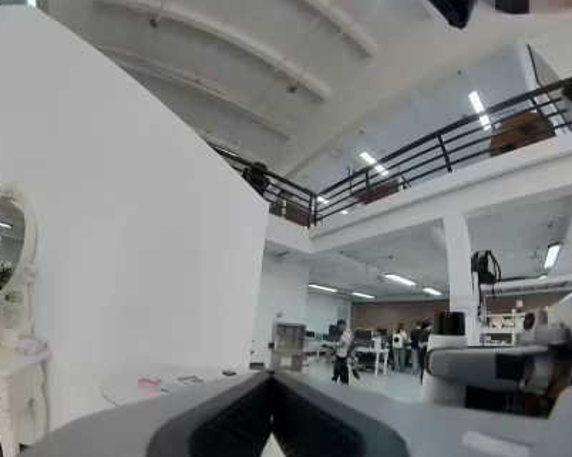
Guess how far the spot at [404, 108] is from the lens. Report lengths in m. Round it. Answer: The z-distance from the camera to the spot at [404, 108] is 4.4 m.
Which would the camera see as farther away: the spot at [356, 291] or the spot at [94, 331]? Answer: Comparing the spot at [356, 291] with the spot at [94, 331], the object at greater depth is the spot at [356, 291].
What depth does the camera see the spot at [362, 265] at? Report lengths in m. Round it. Answer: From where the picture was taken, the spot at [362, 265] is about 4.6 m away.
whats closer to the camera the spot at [453, 372] or the spot at [228, 349] Answer: Of the spot at [453, 372] and the spot at [228, 349], the shallower in depth is the spot at [453, 372].
How far are the spot at [404, 108] and the spot at [356, 291] from each other? Report lengths in m. Round it. Answer: As the crow flies, the spot at [404, 108] to the spot at [356, 291] is 4.7 m.
Looking at this photo, what's the depth of the spot at [249, 276]? Report lengths in m. Round it. Answer: Measured from the camera, the spot at [249, 276] is 1.5 m away.
